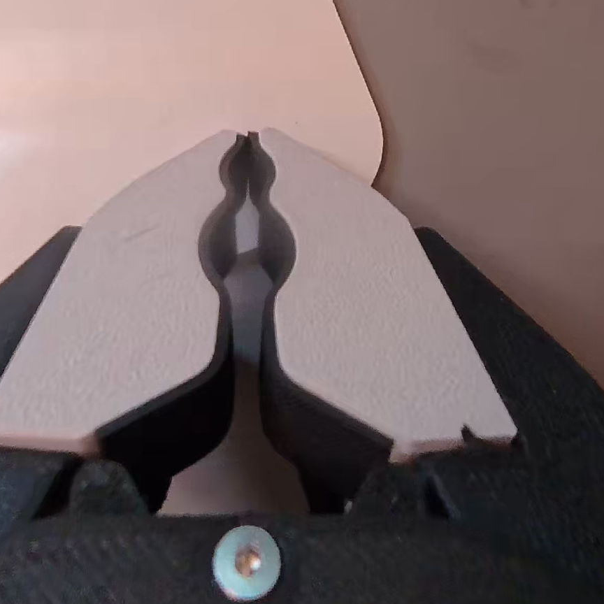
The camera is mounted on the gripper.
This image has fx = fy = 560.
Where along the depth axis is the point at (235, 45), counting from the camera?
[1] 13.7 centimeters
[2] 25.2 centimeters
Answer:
1
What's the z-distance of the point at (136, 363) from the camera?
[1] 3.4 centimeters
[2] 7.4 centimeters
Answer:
2
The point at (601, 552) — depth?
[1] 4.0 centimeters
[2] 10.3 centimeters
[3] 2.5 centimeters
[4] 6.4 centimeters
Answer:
4
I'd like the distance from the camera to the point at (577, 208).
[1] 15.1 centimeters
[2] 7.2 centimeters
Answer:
1
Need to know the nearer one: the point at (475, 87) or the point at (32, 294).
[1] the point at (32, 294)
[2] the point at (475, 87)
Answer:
1
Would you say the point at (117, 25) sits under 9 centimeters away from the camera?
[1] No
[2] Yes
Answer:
1
